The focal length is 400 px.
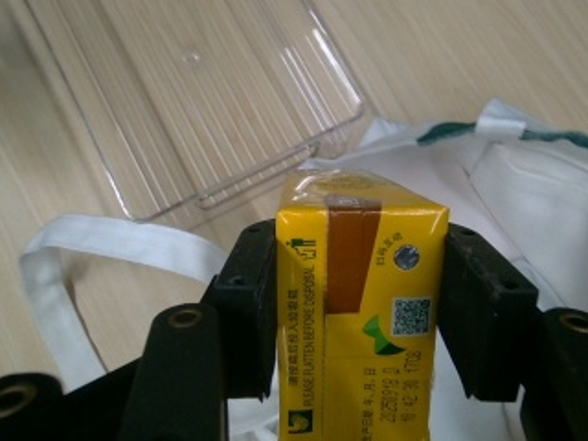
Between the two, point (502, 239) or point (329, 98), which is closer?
point (502, 239)

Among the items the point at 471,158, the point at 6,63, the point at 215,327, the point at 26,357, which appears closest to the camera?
the point at 215,327

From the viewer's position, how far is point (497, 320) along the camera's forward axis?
6.4 centimetres

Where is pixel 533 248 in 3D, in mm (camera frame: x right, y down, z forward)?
(160, 19, 256)

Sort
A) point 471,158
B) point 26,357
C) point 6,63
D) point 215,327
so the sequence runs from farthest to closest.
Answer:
1. point 6,63
2. point 26,357
3. point 471,158
4. point 215,327

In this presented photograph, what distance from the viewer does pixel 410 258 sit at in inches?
3.18

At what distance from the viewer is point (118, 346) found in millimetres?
288

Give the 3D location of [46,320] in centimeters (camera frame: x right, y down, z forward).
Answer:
(-16.6, 6.8, 27.9)

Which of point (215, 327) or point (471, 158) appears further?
point (471, 158)

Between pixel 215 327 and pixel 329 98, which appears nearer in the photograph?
pixel 215 327

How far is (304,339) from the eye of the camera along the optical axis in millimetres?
83

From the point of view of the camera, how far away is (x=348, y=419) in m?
0.086

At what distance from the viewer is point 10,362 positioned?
0.286 meters

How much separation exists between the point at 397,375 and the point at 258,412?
0.196 meters

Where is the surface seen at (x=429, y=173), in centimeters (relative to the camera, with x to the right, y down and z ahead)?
(9.8, -3.4, 28.2)

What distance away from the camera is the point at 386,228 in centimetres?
8.0

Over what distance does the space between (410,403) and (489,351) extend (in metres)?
0.027

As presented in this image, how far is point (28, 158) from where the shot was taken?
12.26 inches

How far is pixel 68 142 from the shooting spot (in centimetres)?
31.4

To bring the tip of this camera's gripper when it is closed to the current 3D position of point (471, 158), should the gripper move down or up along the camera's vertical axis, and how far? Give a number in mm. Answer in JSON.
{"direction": "up", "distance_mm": 47}

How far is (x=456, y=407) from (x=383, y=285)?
0.254 m

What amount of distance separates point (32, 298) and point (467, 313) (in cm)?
29.0

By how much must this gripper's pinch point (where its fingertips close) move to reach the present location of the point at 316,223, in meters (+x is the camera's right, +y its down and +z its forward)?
(-0.011, -0.006, -0.032)

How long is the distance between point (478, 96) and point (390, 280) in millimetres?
298

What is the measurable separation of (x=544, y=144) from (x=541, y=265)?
89mm

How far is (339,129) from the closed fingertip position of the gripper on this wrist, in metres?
0.219

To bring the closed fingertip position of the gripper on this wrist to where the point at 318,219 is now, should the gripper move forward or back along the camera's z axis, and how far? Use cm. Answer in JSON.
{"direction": "back", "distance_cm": 3.2}
